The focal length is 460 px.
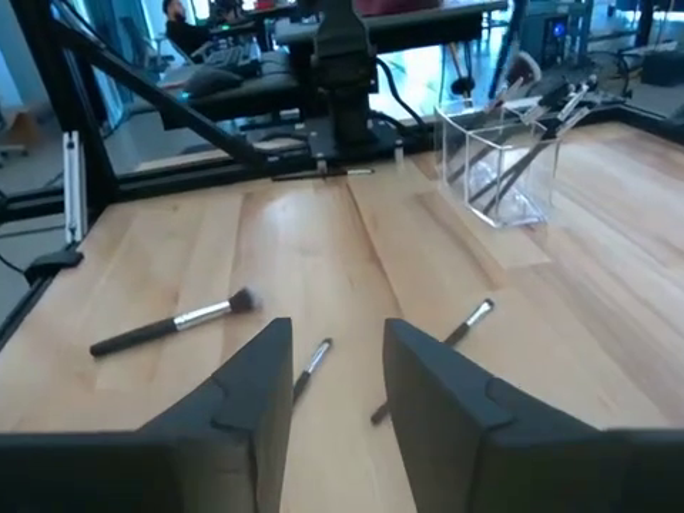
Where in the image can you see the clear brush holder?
(505, 170)

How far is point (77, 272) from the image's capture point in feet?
1.523

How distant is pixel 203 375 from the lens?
317mm

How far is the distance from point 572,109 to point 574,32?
161.37 inches

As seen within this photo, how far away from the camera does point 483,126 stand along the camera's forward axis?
50.5 cm

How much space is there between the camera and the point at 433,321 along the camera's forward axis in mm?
344

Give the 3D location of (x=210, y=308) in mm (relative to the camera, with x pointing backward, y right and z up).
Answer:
(-372, -109, -43)

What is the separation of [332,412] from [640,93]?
13.553ft

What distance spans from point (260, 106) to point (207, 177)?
34.5 centimetres

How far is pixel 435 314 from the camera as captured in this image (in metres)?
0.352

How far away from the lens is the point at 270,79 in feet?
3.090

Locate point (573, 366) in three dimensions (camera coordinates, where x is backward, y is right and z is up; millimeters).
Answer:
(-295, 140, -68)

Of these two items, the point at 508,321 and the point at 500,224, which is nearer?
the point at 508,321

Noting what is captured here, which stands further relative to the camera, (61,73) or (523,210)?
(61,73)

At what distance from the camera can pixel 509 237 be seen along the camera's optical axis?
434 mm

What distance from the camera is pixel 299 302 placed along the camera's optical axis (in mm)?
381

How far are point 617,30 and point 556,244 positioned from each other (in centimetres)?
438.9

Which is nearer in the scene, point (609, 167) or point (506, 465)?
point (506, 465)
